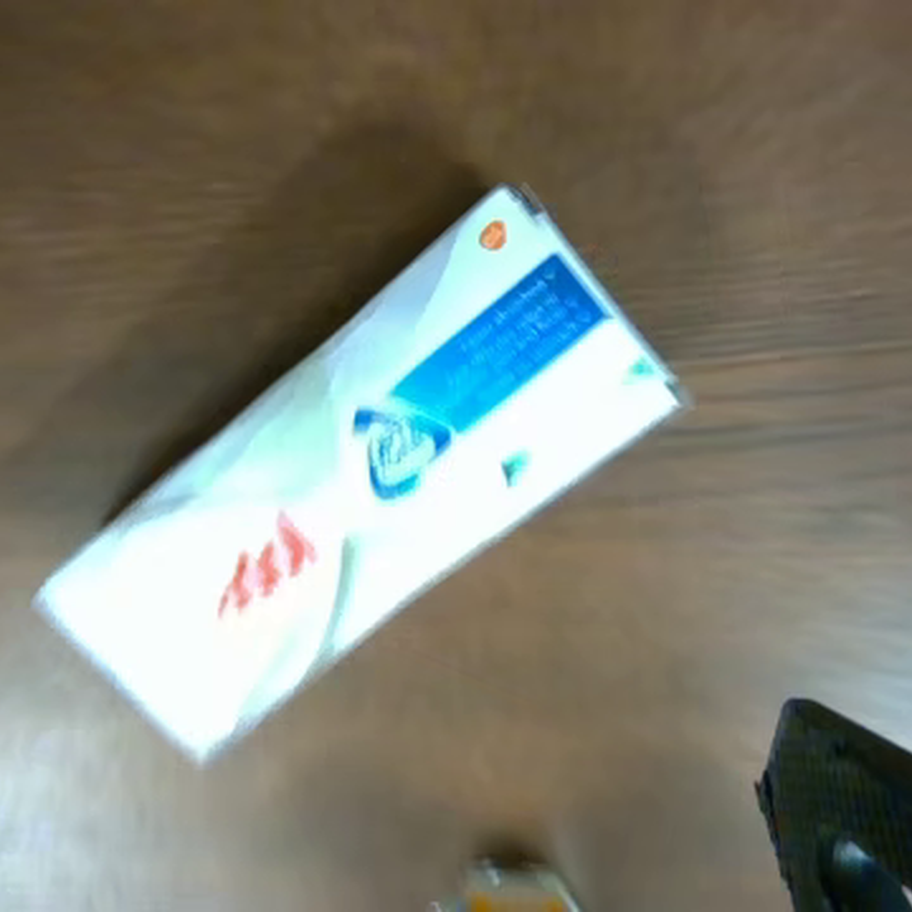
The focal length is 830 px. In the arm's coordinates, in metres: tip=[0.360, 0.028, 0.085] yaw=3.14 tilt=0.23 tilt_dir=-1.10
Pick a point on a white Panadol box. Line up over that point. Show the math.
White Panadol box: pixel (490, 381)
Where the gripper would land: (406, 560)
Error right in the picture ≈ 0.014 m
Error up in the picture ≈ 0.034 m
Picture right, in the arm's axes = (cos(yaw), sin(yaw)) = (cos(3.14), sin(3.14)) = (-1.000, 0.002)
Picture up, in the arm's axes = (-sin(yaw), cos(yaw)) = (-0.002, -1.000)
Move = error right × picture right + error up × picture up = 0.014 × (-1.000, 0.002) + 0.034 × (-0.002, -1.000) = (-0.014, -0.034) m
New position = tip + move = (0.360, 0.028) + (-0.014, -0.034) = (0.346, -0.006) m
Length of the move = √((-0.014)² + (-0.034)²) = 0.037 m
Lined up to begin with (within 0.02 m)? 0.037 ≥ 0.02, so no
